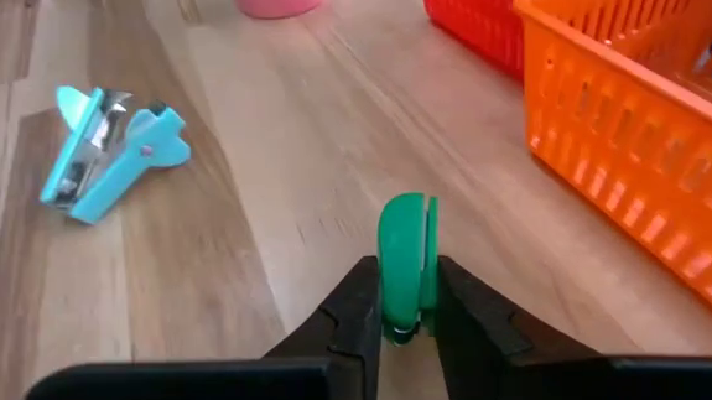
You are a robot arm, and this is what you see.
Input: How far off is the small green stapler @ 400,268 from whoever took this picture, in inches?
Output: 3.9 inches
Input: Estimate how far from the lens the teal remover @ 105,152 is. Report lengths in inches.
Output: 6.3 inches
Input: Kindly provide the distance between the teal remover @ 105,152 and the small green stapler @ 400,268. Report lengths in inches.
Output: 5.1 inches
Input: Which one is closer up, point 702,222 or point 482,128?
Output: Point 702,222
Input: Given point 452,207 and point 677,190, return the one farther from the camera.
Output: Point 452,207
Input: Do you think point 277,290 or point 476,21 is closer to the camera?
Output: Point 277,290
